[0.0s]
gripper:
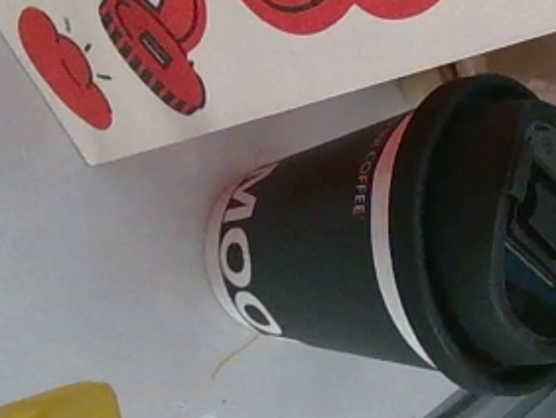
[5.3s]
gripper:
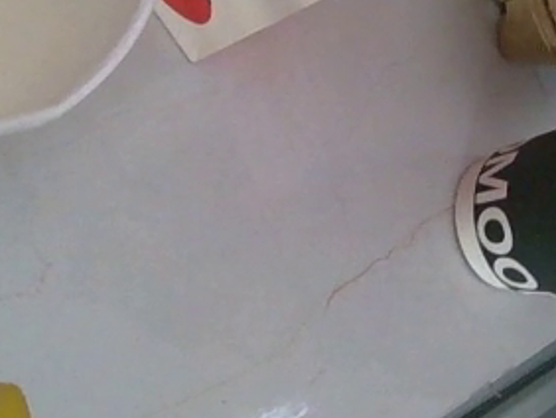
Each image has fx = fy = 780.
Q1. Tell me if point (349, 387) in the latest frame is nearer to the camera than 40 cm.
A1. Yes.

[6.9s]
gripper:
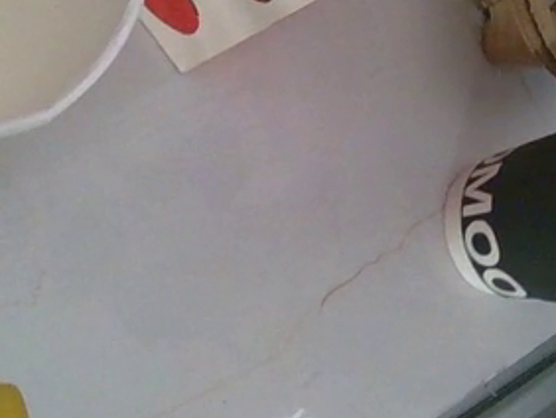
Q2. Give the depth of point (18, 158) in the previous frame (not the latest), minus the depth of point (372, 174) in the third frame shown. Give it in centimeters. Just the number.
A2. -8.7

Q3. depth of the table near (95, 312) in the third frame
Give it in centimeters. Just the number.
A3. 25.2

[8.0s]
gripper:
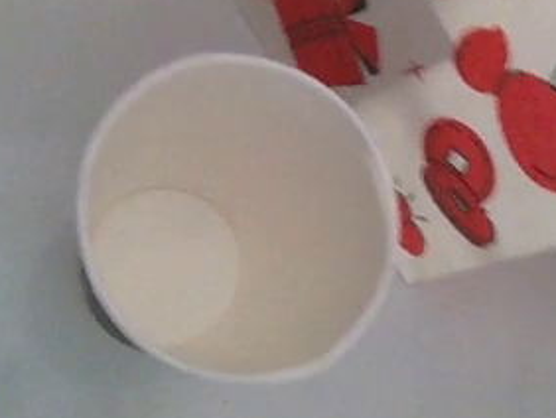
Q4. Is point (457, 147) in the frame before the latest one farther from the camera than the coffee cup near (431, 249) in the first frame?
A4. Yes.

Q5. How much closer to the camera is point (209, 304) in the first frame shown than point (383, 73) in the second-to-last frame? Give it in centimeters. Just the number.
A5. 5.1

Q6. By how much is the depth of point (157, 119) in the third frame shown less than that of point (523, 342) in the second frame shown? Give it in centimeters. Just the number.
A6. 8.2

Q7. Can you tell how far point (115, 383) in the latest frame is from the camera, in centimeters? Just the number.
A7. 29.1

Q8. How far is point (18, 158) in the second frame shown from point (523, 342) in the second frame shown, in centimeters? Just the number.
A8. 23.4

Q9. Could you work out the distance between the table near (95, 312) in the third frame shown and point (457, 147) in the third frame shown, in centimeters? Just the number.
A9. 18.4

